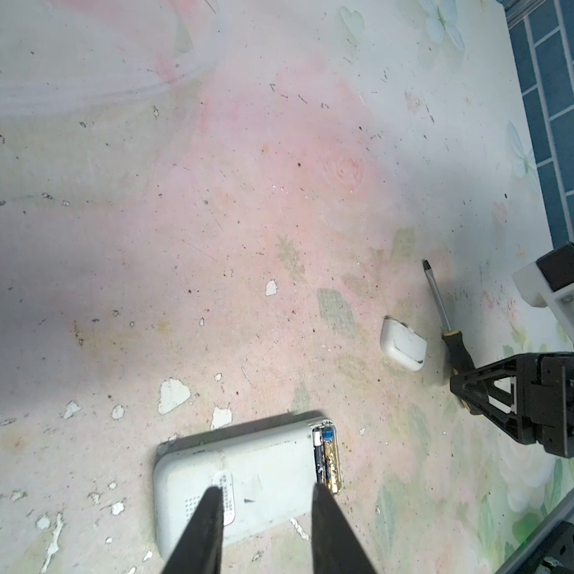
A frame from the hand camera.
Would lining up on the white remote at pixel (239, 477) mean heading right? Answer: no
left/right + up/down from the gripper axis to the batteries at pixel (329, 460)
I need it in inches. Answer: right 2.0 in; down 4.4 in
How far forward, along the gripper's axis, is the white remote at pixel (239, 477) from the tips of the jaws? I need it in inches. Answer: 3.0 in
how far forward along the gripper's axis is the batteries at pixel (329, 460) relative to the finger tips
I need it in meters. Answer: 0.106 m
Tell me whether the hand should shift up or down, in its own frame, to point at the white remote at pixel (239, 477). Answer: down
